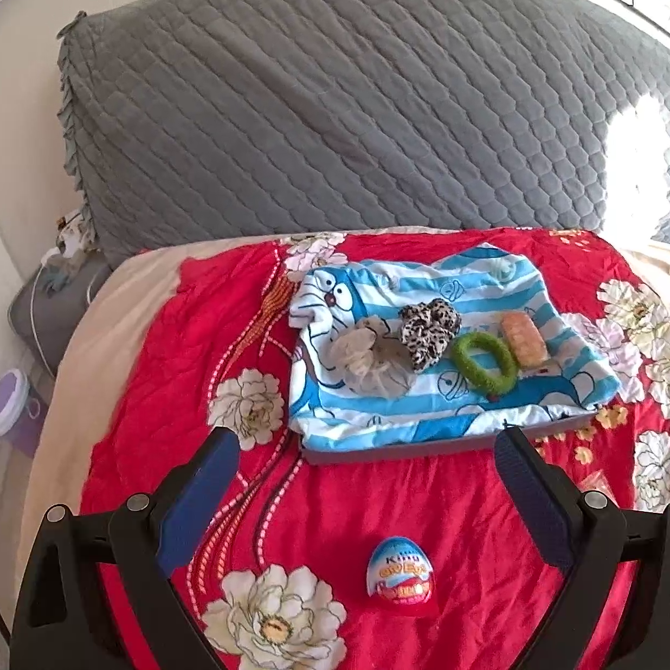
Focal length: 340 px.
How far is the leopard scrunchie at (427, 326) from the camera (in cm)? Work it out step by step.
True span: about 6.5 cm
Edges: (419, 303), (442, 356)
Span in the image = sqrt((442 - 419)^2 + (356 - 303)^2) = 58 px
Distance from the camera = focal length * true span / span in the image = 340 * 6.5 / 58 = 38.1 cm
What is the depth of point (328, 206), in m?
0.593
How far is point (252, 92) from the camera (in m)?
0.436
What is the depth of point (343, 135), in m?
0.511
